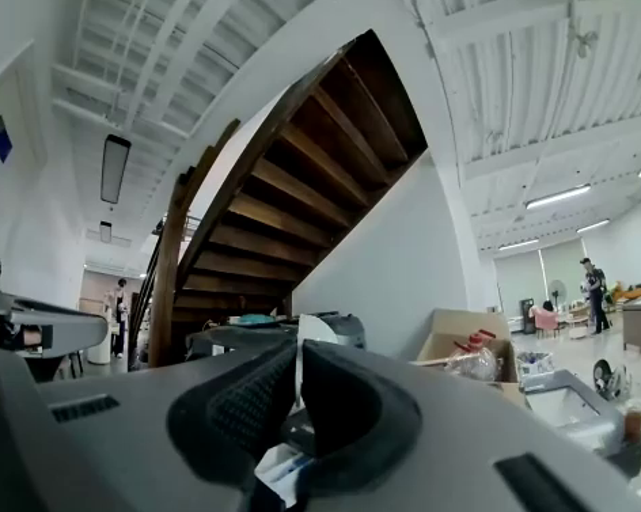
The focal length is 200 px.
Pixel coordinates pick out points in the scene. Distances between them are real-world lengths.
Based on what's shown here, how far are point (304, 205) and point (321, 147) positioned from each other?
44.4 centimetres

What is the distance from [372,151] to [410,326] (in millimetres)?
1487

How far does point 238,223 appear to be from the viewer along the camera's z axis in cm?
141.9

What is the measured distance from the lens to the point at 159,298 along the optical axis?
51.74 inches

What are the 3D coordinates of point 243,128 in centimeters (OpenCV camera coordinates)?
(-51.8, -87.5, 119.2)

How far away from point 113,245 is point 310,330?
5.50 meters

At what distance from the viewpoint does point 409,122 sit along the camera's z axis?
1.44 metres

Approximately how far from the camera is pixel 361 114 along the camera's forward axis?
120.0cm

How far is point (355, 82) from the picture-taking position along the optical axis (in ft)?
3.14

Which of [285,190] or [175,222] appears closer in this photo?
[285,190]

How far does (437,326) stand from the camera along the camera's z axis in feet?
4.52

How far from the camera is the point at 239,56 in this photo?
871mm

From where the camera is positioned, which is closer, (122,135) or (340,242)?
(122,135)

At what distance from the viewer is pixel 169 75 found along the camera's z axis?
68.8 centimetres

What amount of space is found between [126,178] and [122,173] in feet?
2.30

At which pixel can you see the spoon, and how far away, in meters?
(317, 326), 0.133 meters

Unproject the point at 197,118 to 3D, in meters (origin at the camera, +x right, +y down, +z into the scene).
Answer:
(-0.966, -1.087, 1.257)

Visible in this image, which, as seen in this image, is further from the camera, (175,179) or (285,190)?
(175,179)
